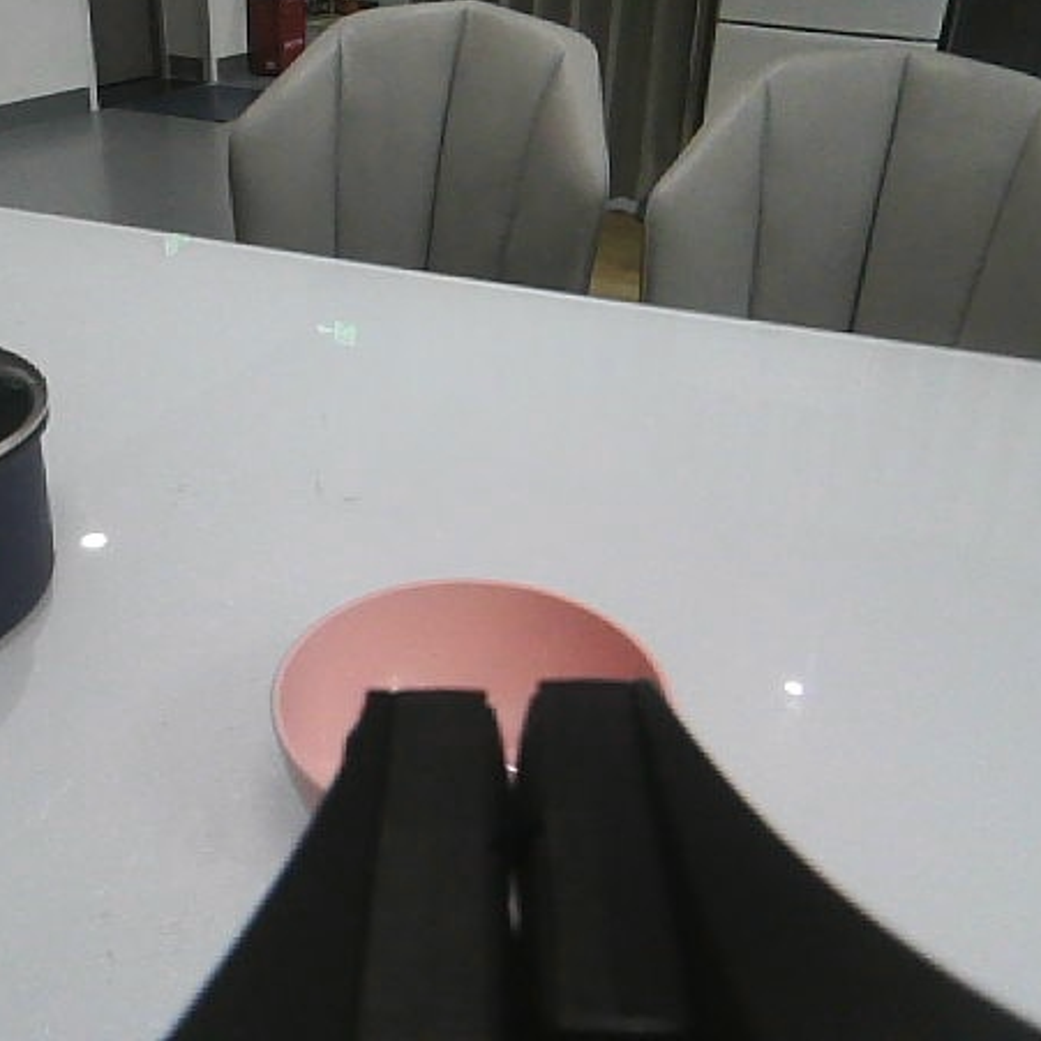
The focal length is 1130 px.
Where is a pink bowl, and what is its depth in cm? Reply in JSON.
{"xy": [499, 638], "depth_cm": 44.6}
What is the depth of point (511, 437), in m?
0.702
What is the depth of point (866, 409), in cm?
77.4
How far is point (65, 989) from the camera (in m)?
0.344
